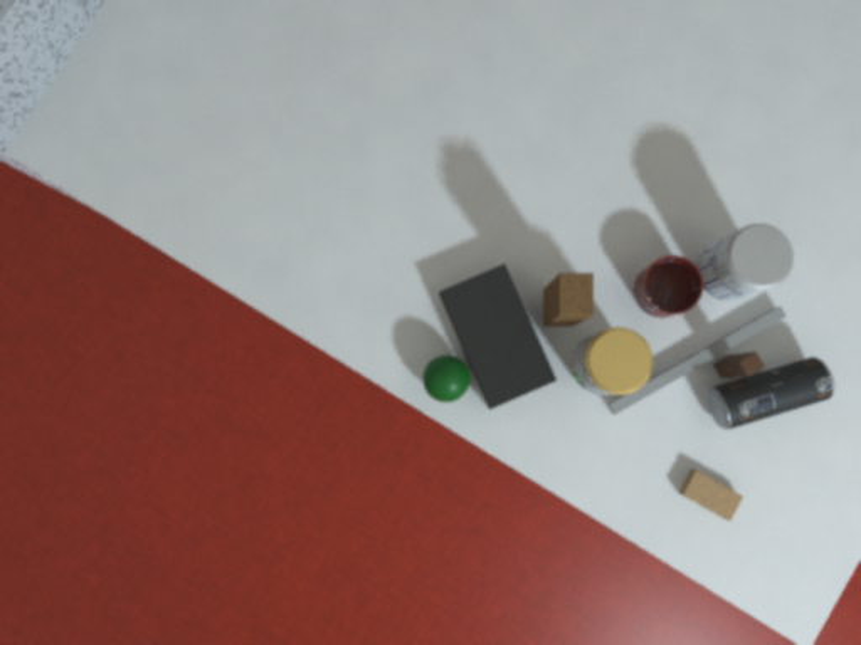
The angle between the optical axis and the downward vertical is 5 deg.
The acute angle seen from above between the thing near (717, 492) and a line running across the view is 29 deg.
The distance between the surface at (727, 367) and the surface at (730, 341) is 4.4 cm.
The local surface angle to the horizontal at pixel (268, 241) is 0 deg.
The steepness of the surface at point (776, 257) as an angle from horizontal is 0 deg.
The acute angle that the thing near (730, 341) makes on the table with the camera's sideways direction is 30 deg.
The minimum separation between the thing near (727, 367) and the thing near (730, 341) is 0.7 cm.
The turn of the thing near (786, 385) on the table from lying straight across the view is 17 deg.
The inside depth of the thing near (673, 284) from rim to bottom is 4.9 cm.
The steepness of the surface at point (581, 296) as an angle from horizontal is 0 deg.
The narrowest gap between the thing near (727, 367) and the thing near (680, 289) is 7.4 cm.
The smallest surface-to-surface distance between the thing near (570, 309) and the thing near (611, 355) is 1.9 cm.
